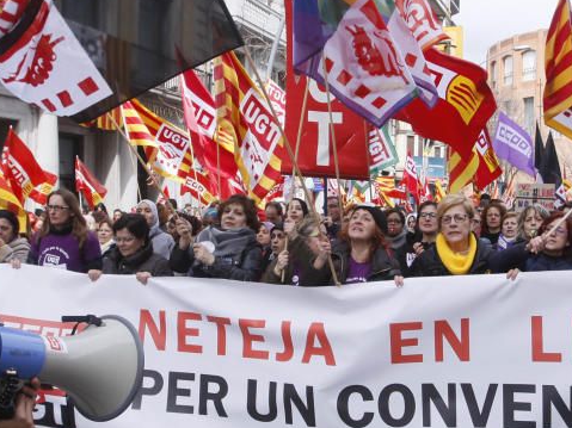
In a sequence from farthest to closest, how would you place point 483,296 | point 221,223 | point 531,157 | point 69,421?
point 531,157 > point 221,223 > point 483,296 > point 69,421

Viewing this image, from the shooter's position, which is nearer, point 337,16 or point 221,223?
point 337,16

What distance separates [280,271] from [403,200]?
46.3 ft

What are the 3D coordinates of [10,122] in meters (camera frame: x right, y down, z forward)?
(-6.35, -2.11, 17.35)

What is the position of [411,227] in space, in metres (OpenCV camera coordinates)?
(1.79, 0.19, 10.28)

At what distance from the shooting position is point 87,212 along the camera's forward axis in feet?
37.9

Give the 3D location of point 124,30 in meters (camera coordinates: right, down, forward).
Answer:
(-0.95, -1.09, 4.41)

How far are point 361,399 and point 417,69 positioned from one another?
88.8 inches

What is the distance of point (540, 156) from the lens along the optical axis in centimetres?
1354

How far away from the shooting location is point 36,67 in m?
4.45

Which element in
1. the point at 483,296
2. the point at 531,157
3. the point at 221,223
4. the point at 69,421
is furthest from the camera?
the point at 531,157

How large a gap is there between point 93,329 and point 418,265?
2.84 m

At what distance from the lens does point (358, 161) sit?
618cm

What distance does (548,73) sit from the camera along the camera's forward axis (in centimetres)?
732

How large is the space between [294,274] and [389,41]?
155 centimetres

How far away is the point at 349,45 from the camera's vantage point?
444 centimetres

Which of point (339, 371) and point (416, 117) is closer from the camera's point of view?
point (339, 371)

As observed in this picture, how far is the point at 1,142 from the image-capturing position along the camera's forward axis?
17467 mm

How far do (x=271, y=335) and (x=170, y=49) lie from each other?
183 cm

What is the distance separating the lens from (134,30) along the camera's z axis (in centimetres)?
442

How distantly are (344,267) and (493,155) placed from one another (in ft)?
17.4

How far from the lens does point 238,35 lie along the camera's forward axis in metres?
4.41
